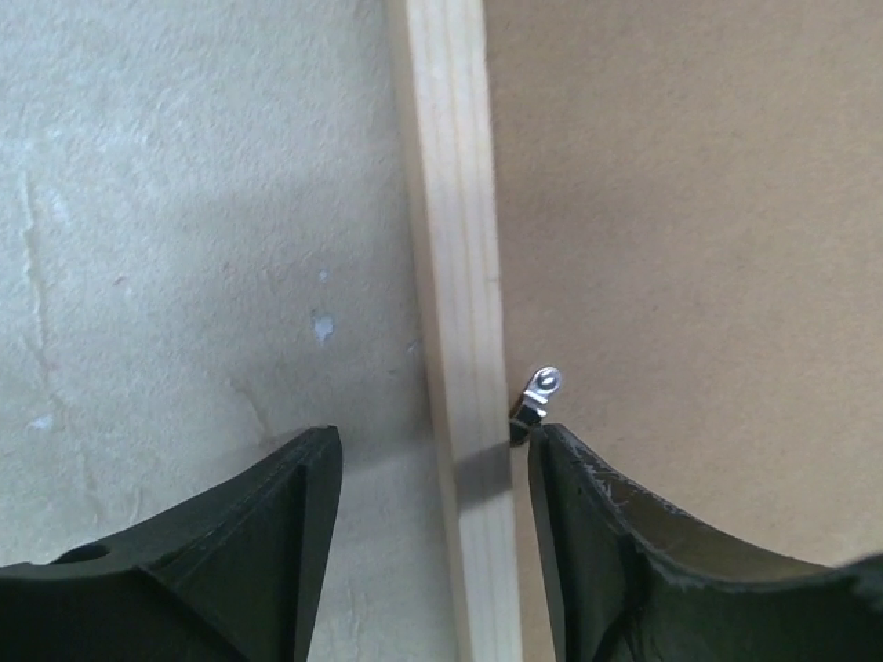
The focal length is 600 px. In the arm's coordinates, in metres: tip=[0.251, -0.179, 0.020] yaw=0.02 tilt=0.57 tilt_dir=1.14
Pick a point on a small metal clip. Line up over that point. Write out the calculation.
Small metal clip: at (526, 414)
Going straight down, the gripper lands at: (437, 436)
Error right in the image ≈ 0.025 m
Error up in the image ≈ 0.001 m
Image right, in the arm's axes = (cos(yaw), sin(yaw)) = (cos(0.02), sin(0.02)) = (1.000, 0.020)
Image up, in the arm's axes = (-sin(yaw), cos(yaw)) = (-0.020, 1.000)
Move = error right · image right + error up · image up = 0.025 · (1.000, 0.020) + 0.001 · (-0.020, 1.000) = (0.025, 0.002) m
Target = tip + move = (0.251, -0.179) + (0.025, 0.002) = (0.276, -0.177) m
Distance to move = √(0.025² + 0.002²) = 0.025 m
Lined up already (within 0.02 m)? 0.025 ≥ 0.02, so no
